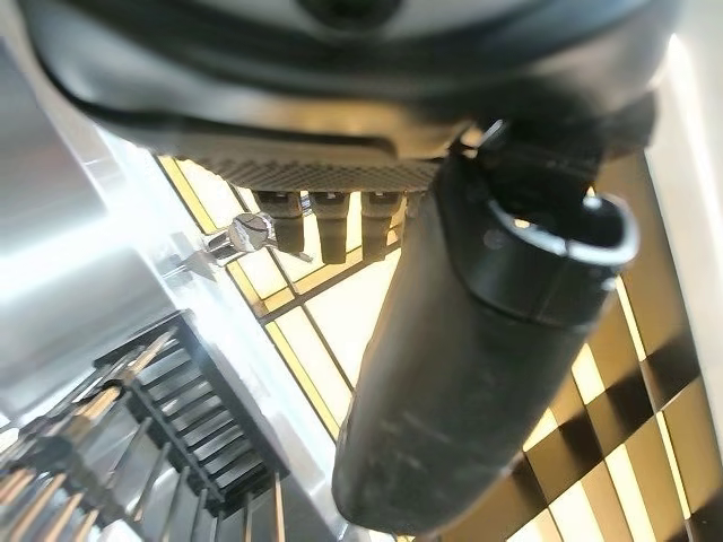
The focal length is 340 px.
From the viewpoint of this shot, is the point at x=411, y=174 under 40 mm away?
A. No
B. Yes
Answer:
A
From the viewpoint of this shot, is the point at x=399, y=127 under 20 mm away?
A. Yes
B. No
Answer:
B
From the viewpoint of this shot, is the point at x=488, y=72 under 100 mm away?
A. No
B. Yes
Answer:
B
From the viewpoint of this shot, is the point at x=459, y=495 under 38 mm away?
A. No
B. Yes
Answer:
A
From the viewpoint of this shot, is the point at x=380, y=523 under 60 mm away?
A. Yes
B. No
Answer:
B
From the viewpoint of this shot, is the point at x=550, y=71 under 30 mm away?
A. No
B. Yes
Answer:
A
